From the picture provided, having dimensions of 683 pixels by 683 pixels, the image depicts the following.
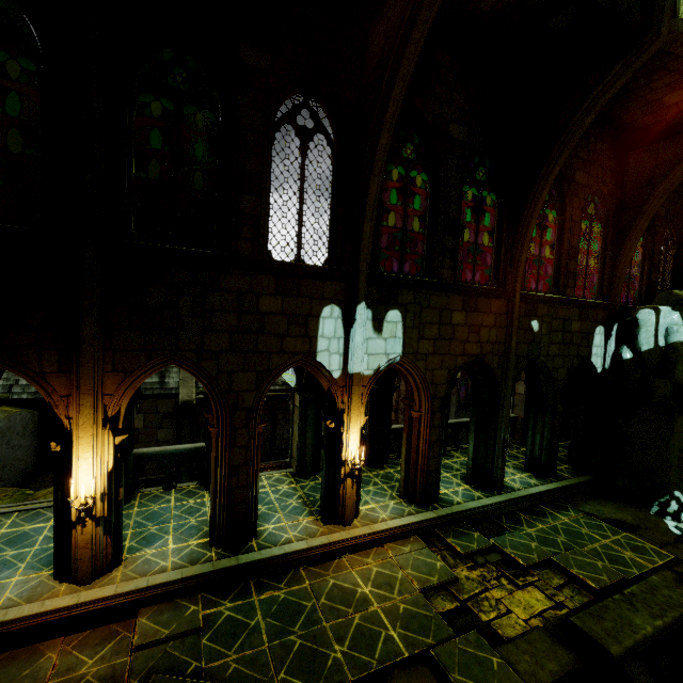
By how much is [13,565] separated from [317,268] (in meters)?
9.44

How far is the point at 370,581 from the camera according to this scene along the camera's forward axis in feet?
25.8

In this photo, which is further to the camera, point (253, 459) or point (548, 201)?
point (548, 201)

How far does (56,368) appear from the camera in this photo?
6.64 m

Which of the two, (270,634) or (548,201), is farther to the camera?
(548,201)

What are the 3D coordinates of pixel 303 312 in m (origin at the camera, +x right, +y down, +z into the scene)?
(-0.96, -0.74, 8.65)

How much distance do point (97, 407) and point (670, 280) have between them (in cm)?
2353

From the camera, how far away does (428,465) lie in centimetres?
1077

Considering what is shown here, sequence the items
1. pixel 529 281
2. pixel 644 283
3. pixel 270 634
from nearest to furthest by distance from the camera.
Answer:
pixel 270 634, pixel 644 283, pixel 529 281

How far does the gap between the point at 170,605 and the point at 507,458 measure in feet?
44.9

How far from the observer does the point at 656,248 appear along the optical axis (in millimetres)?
15289

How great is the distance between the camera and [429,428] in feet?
34.9

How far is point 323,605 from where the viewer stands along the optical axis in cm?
711

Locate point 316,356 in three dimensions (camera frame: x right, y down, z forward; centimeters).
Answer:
(-65, 40, 888)

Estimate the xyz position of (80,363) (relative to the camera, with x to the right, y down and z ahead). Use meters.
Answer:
(-5.10, 0.43, 6.67)

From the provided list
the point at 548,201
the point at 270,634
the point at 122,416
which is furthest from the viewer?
the point at 548,201

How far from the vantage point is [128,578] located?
7.24 m

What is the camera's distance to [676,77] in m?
10.8

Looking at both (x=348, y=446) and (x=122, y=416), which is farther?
(x=348, y=446)

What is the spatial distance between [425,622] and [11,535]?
9.95 meters

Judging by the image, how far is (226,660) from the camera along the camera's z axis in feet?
19.3

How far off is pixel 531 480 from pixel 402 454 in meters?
5.87

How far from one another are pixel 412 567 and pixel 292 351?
6.02m
